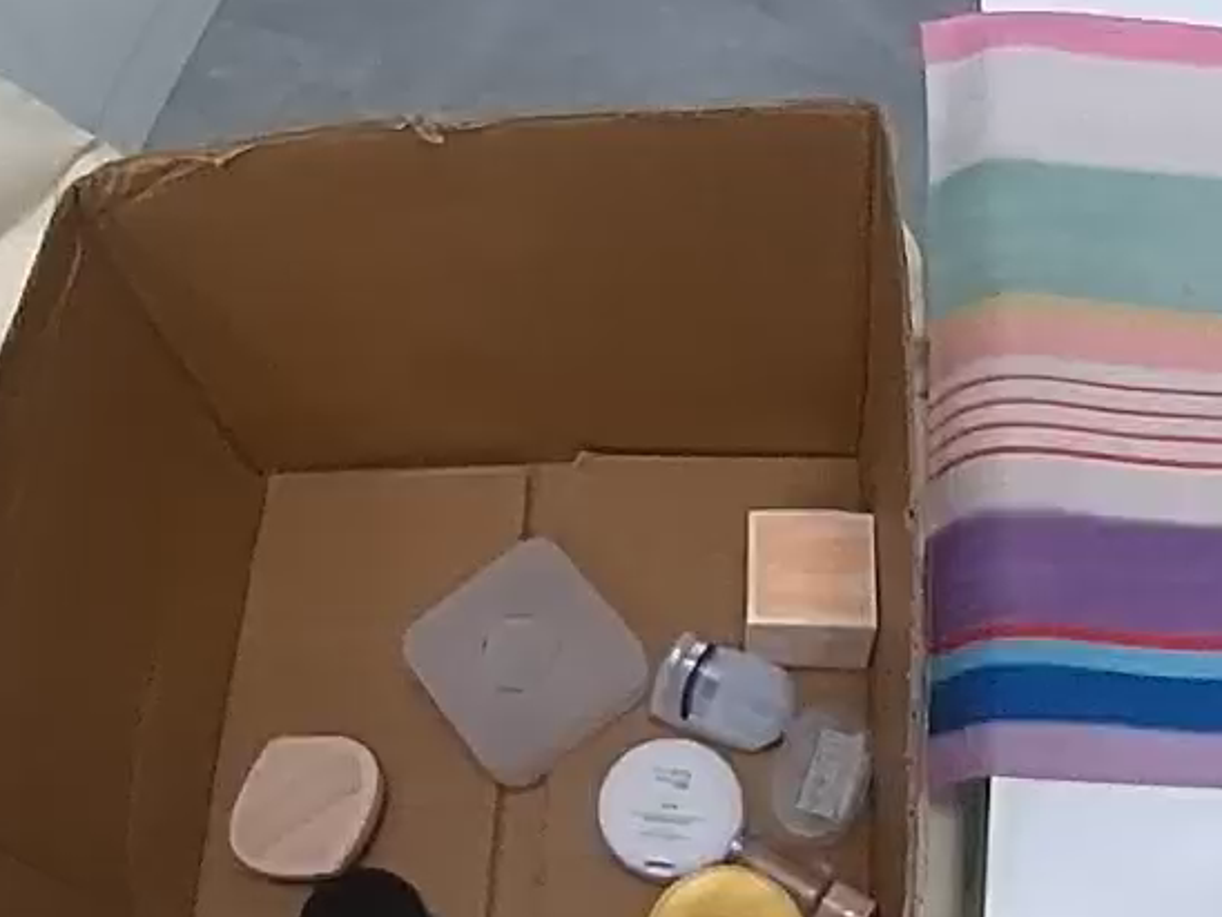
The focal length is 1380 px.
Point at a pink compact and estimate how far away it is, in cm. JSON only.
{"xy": [306, 808], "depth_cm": 54.5}
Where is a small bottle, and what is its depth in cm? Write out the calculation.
Location: (719, 686)
Edges: (656, 665), (794, 727)
Size in pixels = sqrt((794 - 656)**2 + (727 - 665)**2) = 151 px
Actual size ~ 6.1 cm
Distance from the camera = focal length * actual size / size in pixels = 1380 * 6.1 / 151 = 55.7 cm
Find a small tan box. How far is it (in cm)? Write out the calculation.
Location: (812, 585)
Edges: (810, 509), (810, 668)
Size in pixels = 668 - 509 = 159 px
Actual size ~ 6.3 cm
Distance from the camera = focal length * actual size / size in pixels = 1380 * 6.3 / 159 = 54.7 cm
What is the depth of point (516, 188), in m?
0.459
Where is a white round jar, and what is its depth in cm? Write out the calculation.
Location: (674, 804)
Edges: (600, 834), (736, 780)
Size in pixels = sqrt((736 - 600)**2 + (834 - 780)**2) = 146 px
Actual size ~ 5.7 cm
Distance from the camera = focal length * actual size / size in pixels = 1380 * 5.7 / 146 = 53.9 cm
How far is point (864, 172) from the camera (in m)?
0.441
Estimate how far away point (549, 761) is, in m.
0.551
